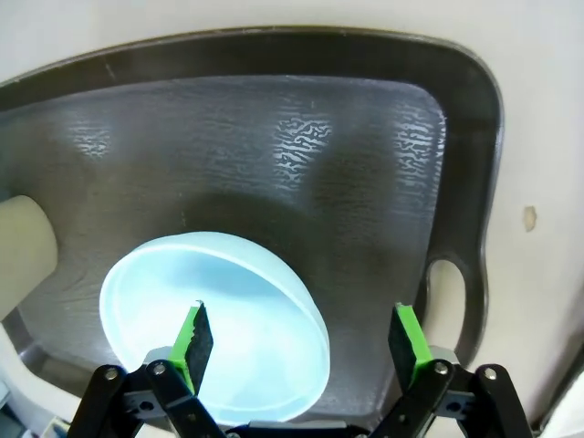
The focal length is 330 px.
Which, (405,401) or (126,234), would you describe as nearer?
(405,401)

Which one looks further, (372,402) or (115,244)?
(372,402)

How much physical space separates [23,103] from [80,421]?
210mm

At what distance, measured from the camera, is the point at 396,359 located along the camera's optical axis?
0.136m

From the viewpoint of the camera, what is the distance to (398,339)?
0.136m

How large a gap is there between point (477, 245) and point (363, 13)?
11.9 centimetres

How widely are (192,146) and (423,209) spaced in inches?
4.81

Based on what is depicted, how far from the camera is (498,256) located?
166 mm

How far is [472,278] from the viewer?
143 millimetres

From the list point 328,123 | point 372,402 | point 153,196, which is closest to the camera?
point 328,123

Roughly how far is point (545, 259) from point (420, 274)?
84mm

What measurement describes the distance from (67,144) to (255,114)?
12.8 cm

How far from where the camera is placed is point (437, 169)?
0.492ft

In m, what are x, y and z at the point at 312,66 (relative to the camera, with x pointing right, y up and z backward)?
(0.007, 0.070, -0.135)

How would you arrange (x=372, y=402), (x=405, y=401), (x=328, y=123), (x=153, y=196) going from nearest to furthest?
(x=405, y=401) → (x=328, y=123) → (x=153, y=196) → (x=372, y=402)

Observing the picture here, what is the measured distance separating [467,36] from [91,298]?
0.296m

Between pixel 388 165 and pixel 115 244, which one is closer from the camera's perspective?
pixel 388 165

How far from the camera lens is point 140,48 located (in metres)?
0.123

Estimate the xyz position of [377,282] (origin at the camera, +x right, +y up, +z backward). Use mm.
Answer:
(45, -31, -179)

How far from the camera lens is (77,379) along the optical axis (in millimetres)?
258

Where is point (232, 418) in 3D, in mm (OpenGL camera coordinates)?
(-37, -112, -169)

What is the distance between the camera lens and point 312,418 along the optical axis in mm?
238

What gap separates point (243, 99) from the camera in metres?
0.150
